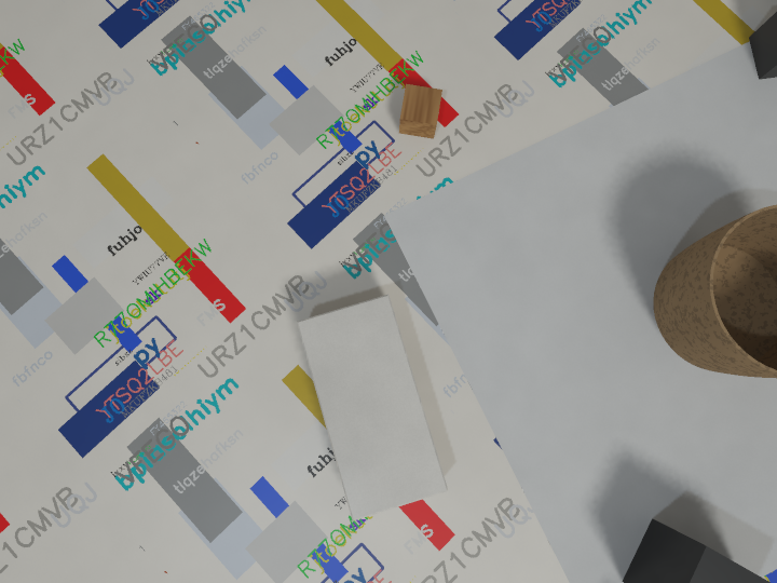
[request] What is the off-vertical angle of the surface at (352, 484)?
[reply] 90°
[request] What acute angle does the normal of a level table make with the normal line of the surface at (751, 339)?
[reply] 0°
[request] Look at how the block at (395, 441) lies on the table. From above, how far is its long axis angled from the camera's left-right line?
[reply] 73°
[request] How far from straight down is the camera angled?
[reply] 8°
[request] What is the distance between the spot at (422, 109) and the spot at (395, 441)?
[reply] 18.2 cm
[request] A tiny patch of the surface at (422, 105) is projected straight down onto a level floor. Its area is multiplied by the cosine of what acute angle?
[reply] 0°
